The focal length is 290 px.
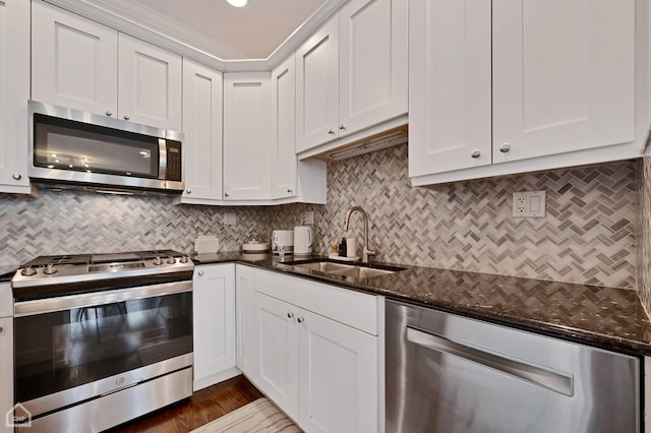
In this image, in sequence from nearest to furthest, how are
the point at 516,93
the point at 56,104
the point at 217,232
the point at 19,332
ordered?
the point at 516,93
the point at 19,332
the point at 56,104
the point at 217,232

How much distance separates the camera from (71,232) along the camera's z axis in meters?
2.00

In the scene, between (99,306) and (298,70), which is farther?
(298,70)

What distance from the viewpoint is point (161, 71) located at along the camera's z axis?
6.86ft

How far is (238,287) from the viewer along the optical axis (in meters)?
2.12

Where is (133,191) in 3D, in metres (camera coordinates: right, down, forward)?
(-1.40, -0.18, 2.08)

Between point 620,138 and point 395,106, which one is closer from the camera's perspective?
point 620,138

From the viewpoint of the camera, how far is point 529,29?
973 millimetres

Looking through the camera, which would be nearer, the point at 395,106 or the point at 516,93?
the point at 516,93

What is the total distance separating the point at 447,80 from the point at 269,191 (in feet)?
5.32

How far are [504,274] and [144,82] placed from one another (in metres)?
2.53

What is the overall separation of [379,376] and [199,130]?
215 centimetres

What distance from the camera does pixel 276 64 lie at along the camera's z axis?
2.31 metres

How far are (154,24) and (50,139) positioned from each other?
1246 millimetres

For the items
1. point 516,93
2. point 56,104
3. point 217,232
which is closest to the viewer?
point 516,93

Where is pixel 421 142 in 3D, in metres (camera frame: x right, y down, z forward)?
(0.44, -0.34, 1.30)

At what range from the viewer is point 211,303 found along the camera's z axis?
203cm

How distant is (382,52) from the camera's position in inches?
57.8

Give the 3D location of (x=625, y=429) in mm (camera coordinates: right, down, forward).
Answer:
(640, 455, 610)

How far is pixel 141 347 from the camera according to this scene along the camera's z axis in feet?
5.67

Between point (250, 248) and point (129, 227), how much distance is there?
0.96 metres

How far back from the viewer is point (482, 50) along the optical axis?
1.09 meters

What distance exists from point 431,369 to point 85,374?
1.78 m
